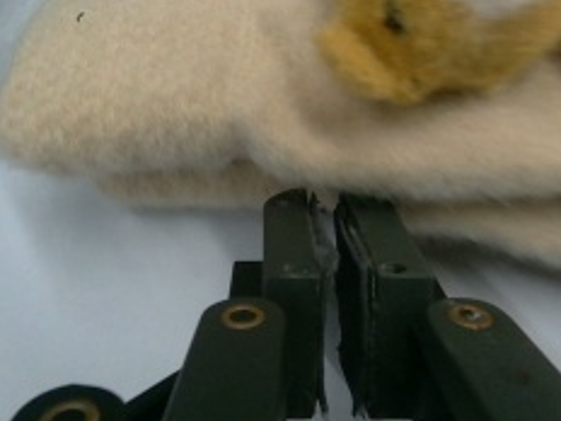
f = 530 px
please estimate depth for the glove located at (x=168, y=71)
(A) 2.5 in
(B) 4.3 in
(B) 4.3 in
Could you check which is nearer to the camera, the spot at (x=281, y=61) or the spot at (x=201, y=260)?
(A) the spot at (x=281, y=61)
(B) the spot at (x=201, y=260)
(A) the spot at (x=281, y=61)
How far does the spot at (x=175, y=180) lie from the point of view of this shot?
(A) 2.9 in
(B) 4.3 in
(B) 4.3 in
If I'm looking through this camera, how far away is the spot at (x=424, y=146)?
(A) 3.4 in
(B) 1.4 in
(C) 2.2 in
(A) 3.4 in
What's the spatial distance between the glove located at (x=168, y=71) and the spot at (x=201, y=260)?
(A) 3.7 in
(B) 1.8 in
(B) 1.8 in
